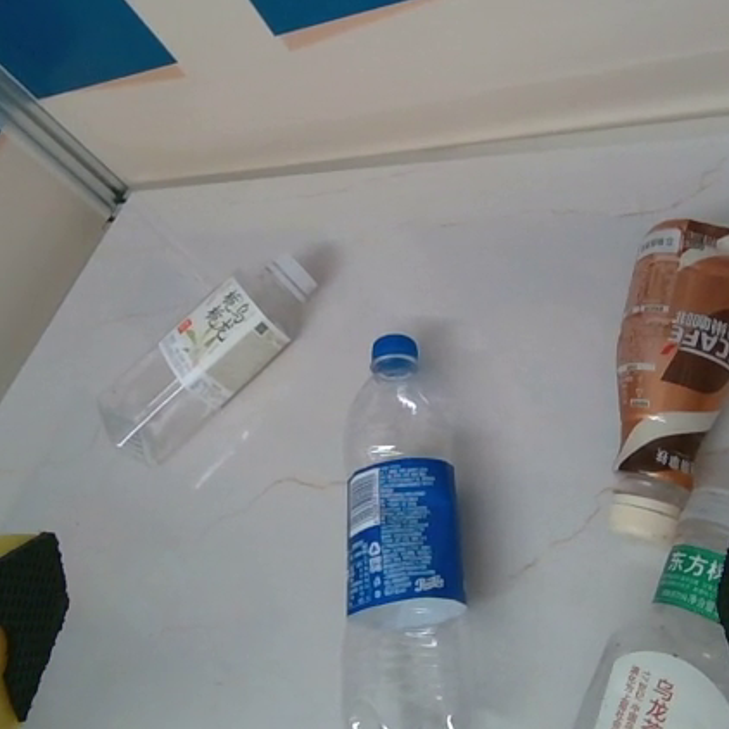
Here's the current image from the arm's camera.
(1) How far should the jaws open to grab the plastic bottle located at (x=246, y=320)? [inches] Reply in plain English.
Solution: To grasp the plastic bottle located at (x=246, y=320), the gripper must open about 2.8 inches.
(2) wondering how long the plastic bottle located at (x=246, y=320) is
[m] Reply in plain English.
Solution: Along its longest axis, the plastic bottle located at (x=246, y=320) measures 0.194 metres.
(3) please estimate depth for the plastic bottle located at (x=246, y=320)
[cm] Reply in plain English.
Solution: The camera sees the plastic bottle located at (x=246, y=320) at a depth of 50.5 centimetres.
